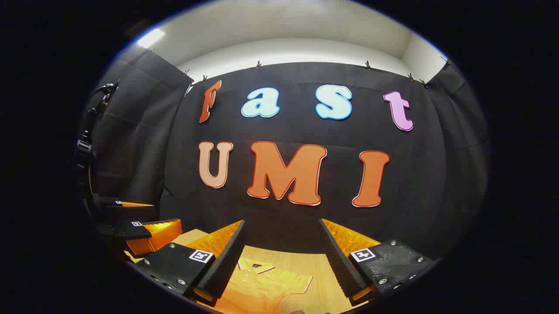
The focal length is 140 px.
Comparing the spot at (240, 120) with the spot at (219, 63), the nearer to the camera is the spot at (240, 120).
In this image, the depth of the spot at (378, 107) is roughly 562 mm.
The 3D distance between the spot at (219, 63) and the spot at (256, 250) comes to 1603 mm.
The spot at (310, 135) is at a depth of 616 mm.
Relative to the camera, the spot at (398, 149) sits at a depth of 519 mm.
